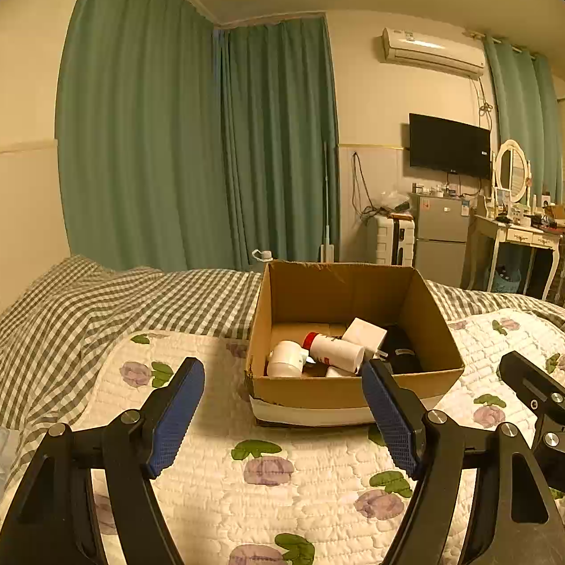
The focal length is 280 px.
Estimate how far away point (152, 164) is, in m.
1.17
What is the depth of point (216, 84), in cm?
170.5
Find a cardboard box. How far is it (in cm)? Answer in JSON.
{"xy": [350, 390], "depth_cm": 21.7}
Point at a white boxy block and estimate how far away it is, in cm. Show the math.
Location: (364, 333)
Endpoints: (350, 324), (380, 346)
Size in pixels = √((380 − 350)² + (346 − 324)²) = 37 px
Real size ≈ 4.9 cm
Depth = focal length × real size / size in pixels = 280 × 4.9 / 37 = 37.1 cm
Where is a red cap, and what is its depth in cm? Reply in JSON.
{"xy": [309, 340], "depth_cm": 34.1}
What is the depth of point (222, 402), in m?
0.30
